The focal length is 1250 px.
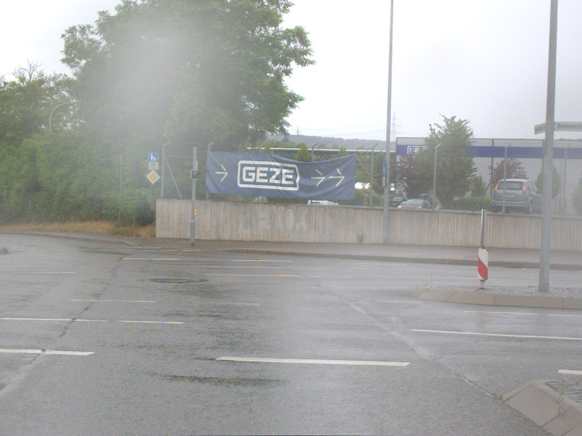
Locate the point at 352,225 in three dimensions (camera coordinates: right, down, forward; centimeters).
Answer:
(203, 23, 4094)

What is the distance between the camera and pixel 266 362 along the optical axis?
11762 mm

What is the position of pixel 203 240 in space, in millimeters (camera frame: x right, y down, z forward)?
(-2907, 751, 41359)

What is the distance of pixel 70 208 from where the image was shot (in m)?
71.9

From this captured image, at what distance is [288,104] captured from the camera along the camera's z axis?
4930 centimetres

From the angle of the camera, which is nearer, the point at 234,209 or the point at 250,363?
the point at 250,363

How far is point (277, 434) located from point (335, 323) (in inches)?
291

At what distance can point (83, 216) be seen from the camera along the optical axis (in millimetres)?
69350

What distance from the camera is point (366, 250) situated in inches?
1395

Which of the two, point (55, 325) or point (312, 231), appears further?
point (312, 231)

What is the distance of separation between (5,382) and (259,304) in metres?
8.20

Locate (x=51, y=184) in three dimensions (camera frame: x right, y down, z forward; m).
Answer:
(-15.31, -2.11, 79.52)

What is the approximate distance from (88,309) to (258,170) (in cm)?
2695

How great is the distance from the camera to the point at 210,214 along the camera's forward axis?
149ft

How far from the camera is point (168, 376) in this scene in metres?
10.6

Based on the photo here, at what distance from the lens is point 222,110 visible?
48.3 m

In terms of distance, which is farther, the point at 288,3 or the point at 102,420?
the point at 288,3

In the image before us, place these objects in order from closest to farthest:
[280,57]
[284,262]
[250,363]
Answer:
[250,363]
[284,262]
[280,57]

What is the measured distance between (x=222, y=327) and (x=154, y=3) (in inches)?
1786

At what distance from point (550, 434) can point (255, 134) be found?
42882 mm

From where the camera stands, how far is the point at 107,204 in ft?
204

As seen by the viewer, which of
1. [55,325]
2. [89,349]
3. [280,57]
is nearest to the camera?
[89,349]

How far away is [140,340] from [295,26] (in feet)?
128
